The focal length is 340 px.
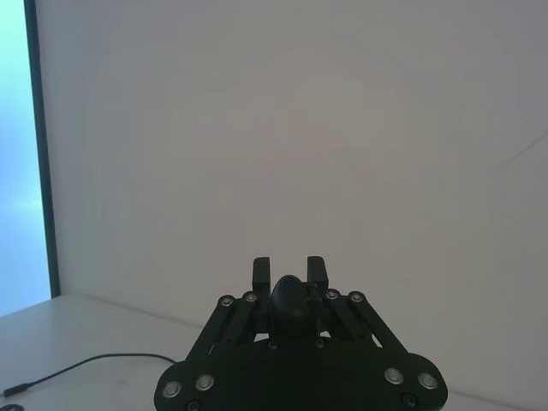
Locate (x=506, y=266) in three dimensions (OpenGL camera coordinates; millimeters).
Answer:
(333, -88, -480)

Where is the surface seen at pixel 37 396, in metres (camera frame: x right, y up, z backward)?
(-0.355, -0.284, -0.497)

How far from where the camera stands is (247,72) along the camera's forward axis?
23.18 inches

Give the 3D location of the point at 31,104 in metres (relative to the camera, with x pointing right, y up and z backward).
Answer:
(-0.599, 0.247, -0.816)

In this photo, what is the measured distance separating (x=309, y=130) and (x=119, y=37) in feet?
1.505

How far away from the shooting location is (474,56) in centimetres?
45.1

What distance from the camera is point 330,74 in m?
0.532

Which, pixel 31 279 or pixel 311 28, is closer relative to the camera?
pixel 311 28

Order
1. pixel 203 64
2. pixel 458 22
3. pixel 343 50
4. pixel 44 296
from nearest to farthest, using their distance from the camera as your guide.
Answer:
1. pixel 458 22
2. pixel 343 50
3. pixel 203 64
4. pixel 44 296

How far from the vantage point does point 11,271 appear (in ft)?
3.173

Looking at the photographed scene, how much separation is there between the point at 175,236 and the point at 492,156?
58.2 cm

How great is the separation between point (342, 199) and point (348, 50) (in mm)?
232

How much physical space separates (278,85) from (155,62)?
0.899 feet

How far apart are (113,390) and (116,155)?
477mm

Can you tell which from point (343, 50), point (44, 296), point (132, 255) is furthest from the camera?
point (44, 296)

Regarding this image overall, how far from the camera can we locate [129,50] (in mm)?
685

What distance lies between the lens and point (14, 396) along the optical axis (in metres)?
0.492

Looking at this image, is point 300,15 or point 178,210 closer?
point 300,15

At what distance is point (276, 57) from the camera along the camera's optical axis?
0.563 meters

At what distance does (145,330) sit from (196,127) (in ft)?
1.391

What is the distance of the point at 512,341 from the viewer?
19.55 inches

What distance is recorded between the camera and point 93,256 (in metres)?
0.838

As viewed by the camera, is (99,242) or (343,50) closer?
(343,50)
